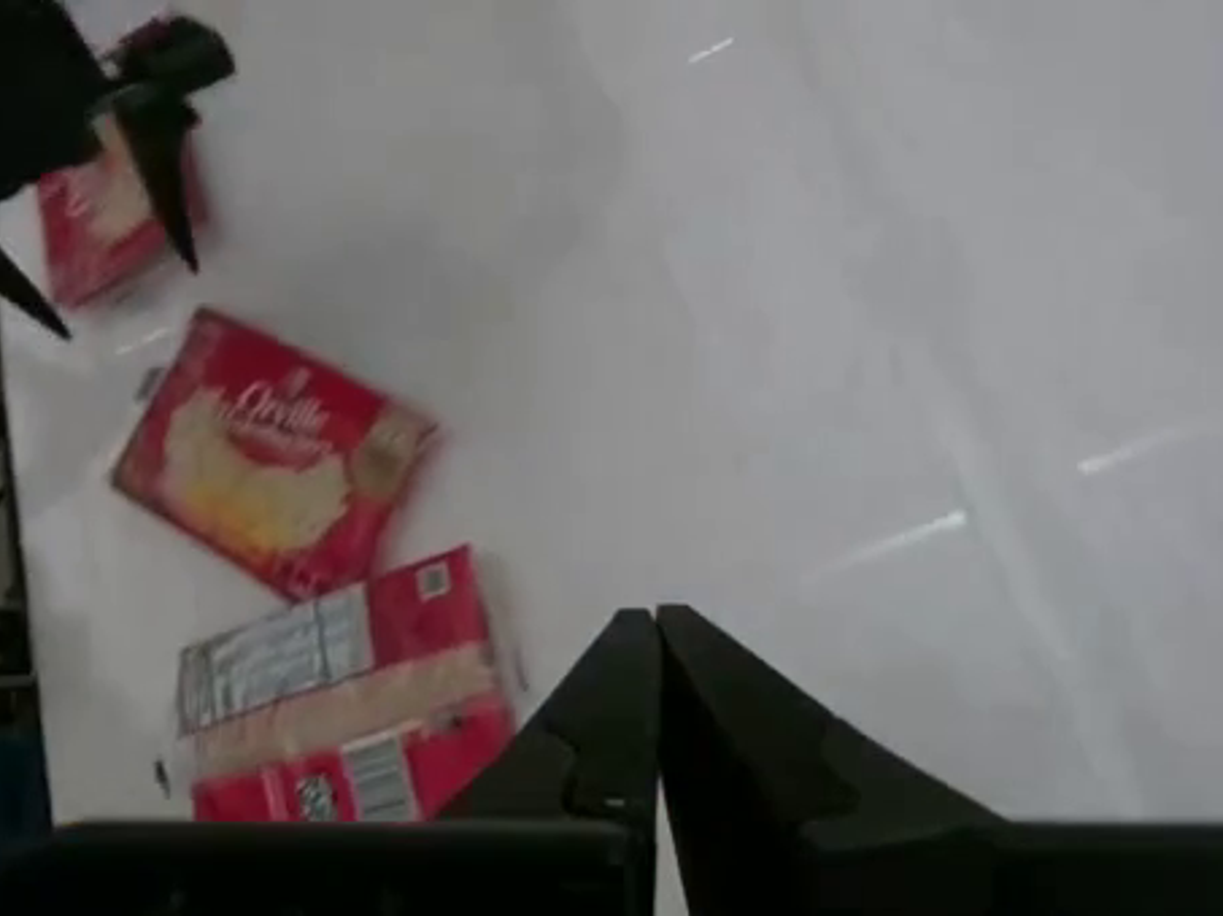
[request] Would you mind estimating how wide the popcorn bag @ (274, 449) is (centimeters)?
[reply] 10.2
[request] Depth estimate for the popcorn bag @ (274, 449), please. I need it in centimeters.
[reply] 41.2
